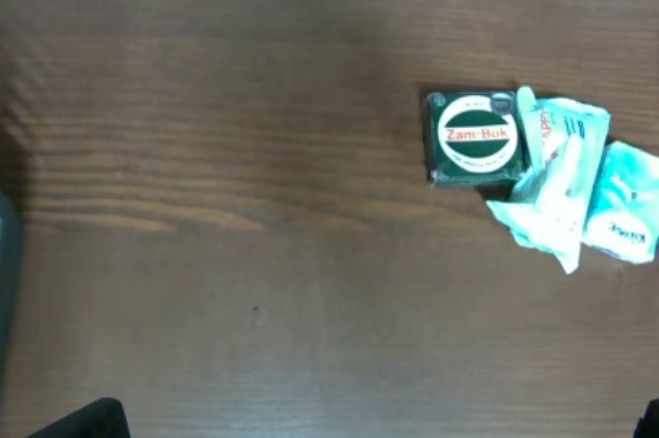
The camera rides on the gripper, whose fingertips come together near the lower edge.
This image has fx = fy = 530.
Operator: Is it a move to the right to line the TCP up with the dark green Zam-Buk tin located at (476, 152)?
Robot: Yes
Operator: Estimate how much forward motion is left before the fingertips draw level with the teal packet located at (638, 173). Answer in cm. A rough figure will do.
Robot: 28 centimeters
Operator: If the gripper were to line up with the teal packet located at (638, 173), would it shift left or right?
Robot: Right
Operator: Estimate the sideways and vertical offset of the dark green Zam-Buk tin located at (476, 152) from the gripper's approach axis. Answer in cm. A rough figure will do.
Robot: 7 centimeters to the right; 3 centimeters down
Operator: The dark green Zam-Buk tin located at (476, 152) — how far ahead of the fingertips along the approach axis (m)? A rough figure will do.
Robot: 0.28 meters
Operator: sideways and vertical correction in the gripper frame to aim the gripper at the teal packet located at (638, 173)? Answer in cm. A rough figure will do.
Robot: 18 centimeters to the right; 4 centimeters down
